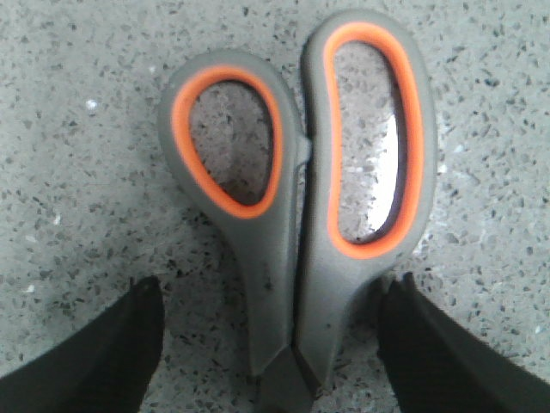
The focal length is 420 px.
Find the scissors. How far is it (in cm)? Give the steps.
Pixel: (301, 292)
Opposite edges: (228, 242), (435, 169)
Size in pixels = sqrt((435 - 228)^2 + (242 - 169)^2) = 219 px
True size ≈ 6.1 cm
Distance = focal length * true size / size in pixels = 420 * 6.1 / 219 = 11.7 cm
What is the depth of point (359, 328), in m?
0.13
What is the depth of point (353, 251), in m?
0.12
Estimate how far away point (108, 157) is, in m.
0.13
